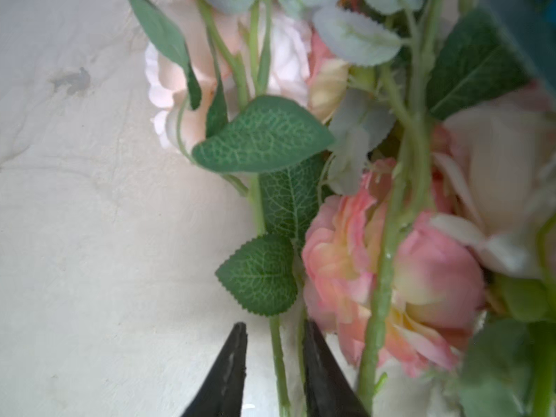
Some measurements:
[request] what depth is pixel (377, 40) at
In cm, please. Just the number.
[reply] 7.3
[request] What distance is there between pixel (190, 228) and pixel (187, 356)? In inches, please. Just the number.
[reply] 2.3
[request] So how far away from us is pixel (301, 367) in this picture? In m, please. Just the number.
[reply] 0.112
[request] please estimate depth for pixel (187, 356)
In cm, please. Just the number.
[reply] 11.5
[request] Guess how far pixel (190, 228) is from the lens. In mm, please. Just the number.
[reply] 123
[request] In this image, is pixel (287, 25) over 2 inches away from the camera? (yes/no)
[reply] Yes
